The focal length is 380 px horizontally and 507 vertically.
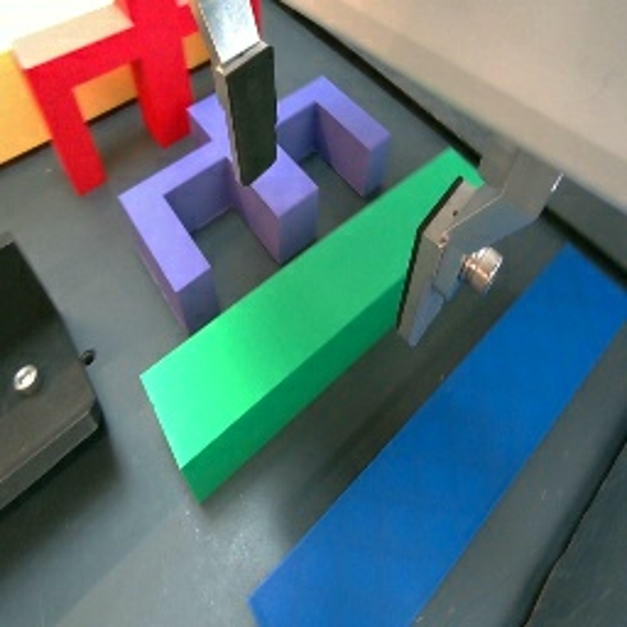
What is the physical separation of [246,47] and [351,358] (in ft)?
0.39

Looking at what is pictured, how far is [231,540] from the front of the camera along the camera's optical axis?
16.5 cm

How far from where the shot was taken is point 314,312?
175 millimetres

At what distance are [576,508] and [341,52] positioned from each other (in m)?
0.32

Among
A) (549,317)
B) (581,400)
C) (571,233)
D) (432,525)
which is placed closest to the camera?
(432,525)

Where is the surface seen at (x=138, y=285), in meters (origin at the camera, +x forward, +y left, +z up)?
(0.225, 0.099, 0.012)

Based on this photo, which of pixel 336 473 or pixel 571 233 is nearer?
pixel 336 473

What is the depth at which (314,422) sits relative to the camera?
0.623 ft

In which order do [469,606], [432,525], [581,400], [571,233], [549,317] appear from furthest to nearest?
[571,233] → [581,400] → [549,317] → [469,606] → [432,525]

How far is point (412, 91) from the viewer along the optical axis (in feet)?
1.00

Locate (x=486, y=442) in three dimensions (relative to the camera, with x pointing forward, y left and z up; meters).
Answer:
(0.148, -0.070, -0.038)

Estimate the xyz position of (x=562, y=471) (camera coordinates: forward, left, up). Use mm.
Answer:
(182, -123, -57)

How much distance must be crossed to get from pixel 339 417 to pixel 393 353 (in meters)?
0.04

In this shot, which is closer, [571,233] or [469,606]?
[469,606]

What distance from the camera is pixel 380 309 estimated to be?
0.19m

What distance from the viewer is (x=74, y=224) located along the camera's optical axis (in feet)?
0.80

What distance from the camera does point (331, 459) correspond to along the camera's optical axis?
182 millimetres

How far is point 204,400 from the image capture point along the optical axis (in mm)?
154

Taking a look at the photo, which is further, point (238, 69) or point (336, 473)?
point (336, 473)

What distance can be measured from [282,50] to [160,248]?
0.22 metres

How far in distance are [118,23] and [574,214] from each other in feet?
0.98

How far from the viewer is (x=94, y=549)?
6.36 inches

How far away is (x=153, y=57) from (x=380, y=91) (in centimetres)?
18.1
